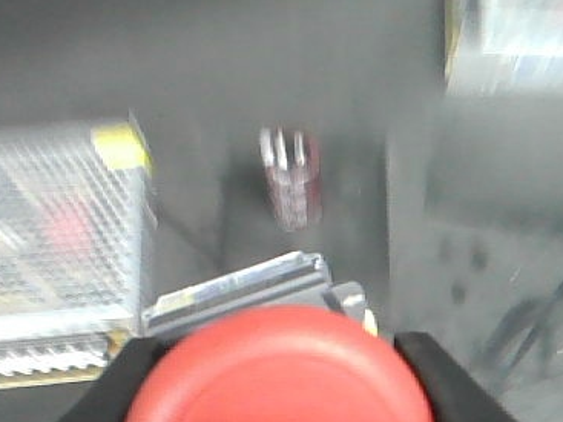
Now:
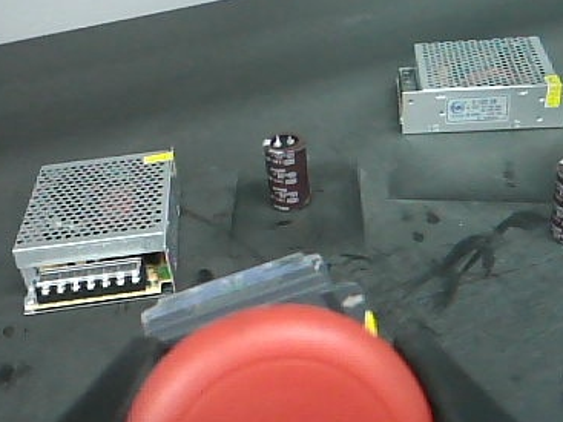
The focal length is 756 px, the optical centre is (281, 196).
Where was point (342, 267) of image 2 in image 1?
hidden
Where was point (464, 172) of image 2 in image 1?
[523, 175]
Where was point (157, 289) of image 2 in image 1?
hidden
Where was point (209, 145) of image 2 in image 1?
[194, 86]
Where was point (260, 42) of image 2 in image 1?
out of view
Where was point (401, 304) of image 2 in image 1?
hidden
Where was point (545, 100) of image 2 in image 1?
out of view
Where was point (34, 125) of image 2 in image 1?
out of view
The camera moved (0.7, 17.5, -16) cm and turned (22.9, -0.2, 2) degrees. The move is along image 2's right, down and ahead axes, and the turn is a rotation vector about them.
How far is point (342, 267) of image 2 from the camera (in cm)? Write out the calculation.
Same point in image 1: hidden, so can't triangulate
Estimated depth: about 49.4 cm
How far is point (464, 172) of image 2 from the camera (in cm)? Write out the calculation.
Same point in image 1: (523, 175)
Lens distortion: small
Without the rotation = (523, 175) rotated by (-22.9, 0.2, -2) degrees = (548, 481)
Parallax in y = 481 - 172 = 309 px
Pixels from centre = 481 - 196 = 285 px
Depth = (focal length * move down - pixels from centre * move ahead) / parallax = (756 * 17.5 - 285 * (-16)) / 309 = (13230 - (-4560)) / 309 = 17790 / 309 = 57.6 cm
